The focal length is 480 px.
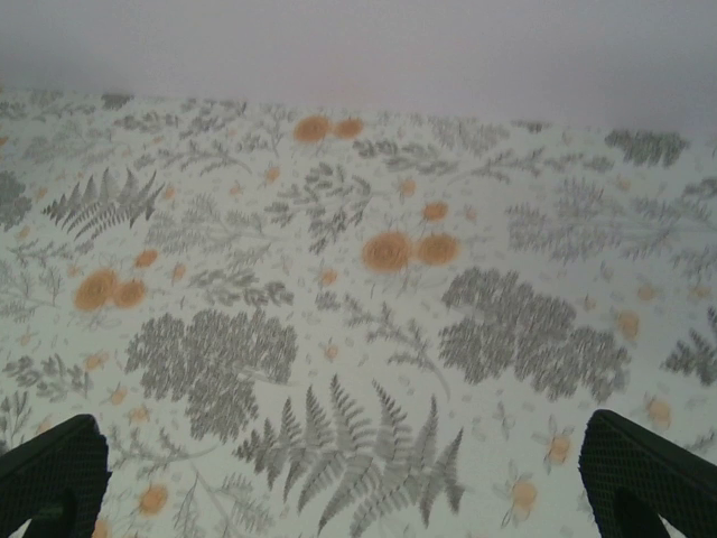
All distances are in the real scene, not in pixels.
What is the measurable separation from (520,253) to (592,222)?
5.9cm

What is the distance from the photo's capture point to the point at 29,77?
2.208ft

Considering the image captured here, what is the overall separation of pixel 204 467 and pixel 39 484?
0.940ft

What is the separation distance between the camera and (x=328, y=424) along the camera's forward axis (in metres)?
0.33

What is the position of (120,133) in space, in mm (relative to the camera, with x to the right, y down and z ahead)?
(-292, -166, 577)

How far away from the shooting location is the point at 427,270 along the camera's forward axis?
379 millimetres

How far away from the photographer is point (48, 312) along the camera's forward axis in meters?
0.45

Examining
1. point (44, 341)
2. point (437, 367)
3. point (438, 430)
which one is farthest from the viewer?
point (44, 341)

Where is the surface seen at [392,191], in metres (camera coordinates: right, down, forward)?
(0.030, -0.069, 0.430)

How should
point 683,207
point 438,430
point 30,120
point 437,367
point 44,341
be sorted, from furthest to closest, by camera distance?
1. point 30,120
2. point 44,341
3. point 683,207
4. point 437,367
5. point 438,430

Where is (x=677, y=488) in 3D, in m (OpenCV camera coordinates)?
(0.046, 0.031, 0.070)

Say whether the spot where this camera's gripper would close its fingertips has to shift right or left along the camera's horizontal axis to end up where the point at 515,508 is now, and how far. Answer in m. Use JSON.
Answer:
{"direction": "right", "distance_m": 0.094}

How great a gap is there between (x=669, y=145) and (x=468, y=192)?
160mm

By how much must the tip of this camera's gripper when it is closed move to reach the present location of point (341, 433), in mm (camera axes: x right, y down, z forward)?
(-10, 77, 231)

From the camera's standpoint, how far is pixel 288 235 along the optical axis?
1.408 feet

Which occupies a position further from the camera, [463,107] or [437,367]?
[463,107]

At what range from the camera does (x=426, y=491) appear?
0.970 feet

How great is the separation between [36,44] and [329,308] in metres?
0.55

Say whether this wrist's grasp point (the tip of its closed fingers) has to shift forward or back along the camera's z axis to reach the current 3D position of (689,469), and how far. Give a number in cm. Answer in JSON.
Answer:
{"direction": "back", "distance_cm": 2.5}

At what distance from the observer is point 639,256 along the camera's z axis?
0.35 m

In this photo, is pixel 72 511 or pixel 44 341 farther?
pixel 44 341

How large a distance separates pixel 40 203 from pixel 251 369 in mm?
367

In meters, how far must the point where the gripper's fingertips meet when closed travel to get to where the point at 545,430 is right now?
0.24

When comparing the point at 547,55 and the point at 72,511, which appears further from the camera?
the point at 547,55

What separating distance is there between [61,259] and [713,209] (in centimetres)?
57.8

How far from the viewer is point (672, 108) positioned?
1.248 ft

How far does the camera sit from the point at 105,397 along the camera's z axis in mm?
381
